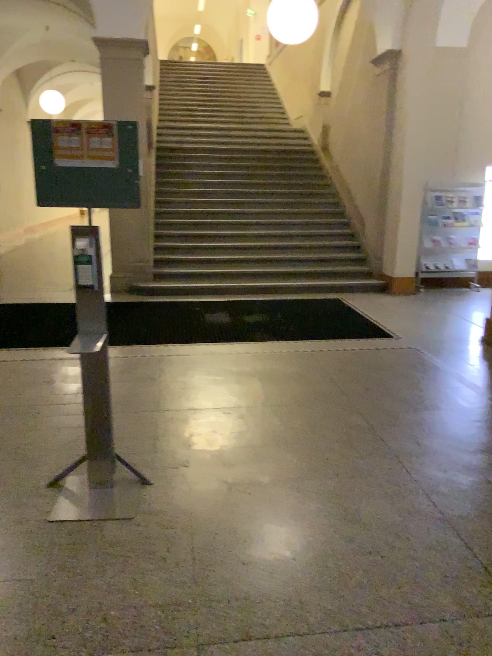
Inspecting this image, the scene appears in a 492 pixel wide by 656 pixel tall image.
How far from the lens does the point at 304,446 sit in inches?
129

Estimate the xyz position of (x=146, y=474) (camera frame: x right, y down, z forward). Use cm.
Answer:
(-53, 82, 292)

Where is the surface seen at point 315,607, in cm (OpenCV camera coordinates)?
(26, 107, 202)

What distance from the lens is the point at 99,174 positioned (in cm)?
263

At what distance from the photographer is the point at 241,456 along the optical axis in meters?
3.14

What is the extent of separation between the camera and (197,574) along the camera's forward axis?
2.18 m

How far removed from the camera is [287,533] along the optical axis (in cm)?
245

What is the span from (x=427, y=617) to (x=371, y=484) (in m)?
0.89

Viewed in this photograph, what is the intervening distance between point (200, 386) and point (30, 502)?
1.72m

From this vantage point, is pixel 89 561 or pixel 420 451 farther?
pixel 420 451

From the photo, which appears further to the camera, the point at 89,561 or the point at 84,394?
the point at 84,394

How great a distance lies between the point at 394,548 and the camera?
7.73 feet

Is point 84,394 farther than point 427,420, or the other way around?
point 427,420

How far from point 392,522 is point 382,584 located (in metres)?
0.43

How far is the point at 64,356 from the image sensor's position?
491 centimetres

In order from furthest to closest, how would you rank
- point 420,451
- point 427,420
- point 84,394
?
point 427,420 → point 420,451 → point 84,394

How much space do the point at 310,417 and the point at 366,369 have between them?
3.69ft

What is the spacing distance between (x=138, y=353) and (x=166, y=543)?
273cm

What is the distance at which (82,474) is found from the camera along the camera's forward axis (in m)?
2.89

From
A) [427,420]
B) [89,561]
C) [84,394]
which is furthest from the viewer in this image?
[427,420]

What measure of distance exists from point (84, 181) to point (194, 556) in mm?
1785

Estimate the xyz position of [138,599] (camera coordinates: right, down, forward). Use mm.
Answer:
(-402, 1052, 2049)

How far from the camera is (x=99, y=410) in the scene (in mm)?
2781
